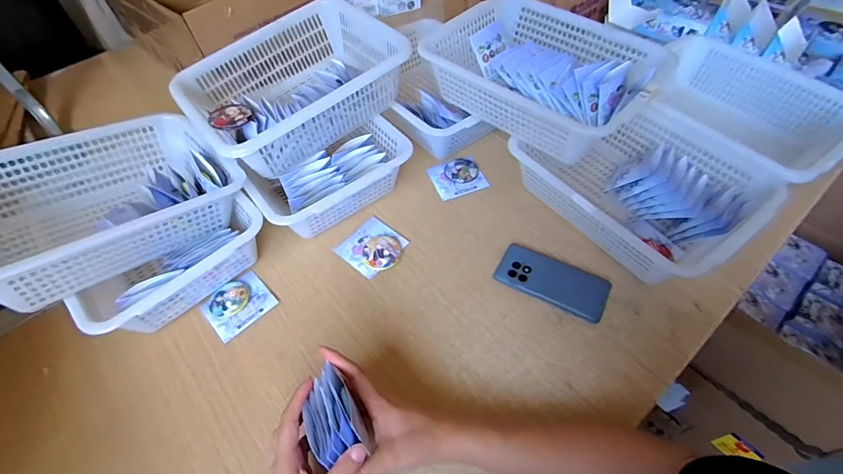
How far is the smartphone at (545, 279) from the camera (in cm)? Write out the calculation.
Opposite edges: (501, 259), (606, 304)
True size parallel to the image plane ≈ 17.1 cm
Size in pixels = √((606 − 501)² + (304 − 259)²) = 114 px
Focal length ≈ 410 px
Distance = focal length × true size ÷ size in pixels = 410 × 17.1 ÷ 114 = 61.5 cm
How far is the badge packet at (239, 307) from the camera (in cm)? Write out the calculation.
Opposite edges: (211, 326), (266, 284)
True size parallel to the image plane ≈ 10.4 cm
Size in pixels = √((266 − 211)² + (326 − 284)²) = 69 px
Distance = focal length × true size ÷ size in pixels = 410 × 10.4 ÷ 69 = 61.8 cm
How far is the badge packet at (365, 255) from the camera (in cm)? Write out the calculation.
Opposite edges: (353, 233), (394, 265)
True size parallel to the image plane ≈ 8.5 cm
Size in pixels = √((394 − 353)² + (265 − 233)²) = 52 px
Distance = focal length × true size ÷ size in pixels = 410 × 8.5 ÷ 52 = 67.0 cm
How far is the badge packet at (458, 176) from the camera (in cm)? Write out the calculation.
Opposite edges: (434, 186), (480, 169)
True size parallel to the image plane ≈ 8.9 cm
Size in pixels = √((480 − 434)² + (186 − 169)²) = 49 px
Distance = focal length × true size ÷ size in pixels = 410 × 8.9 ÷ 49 = 74.5 cm
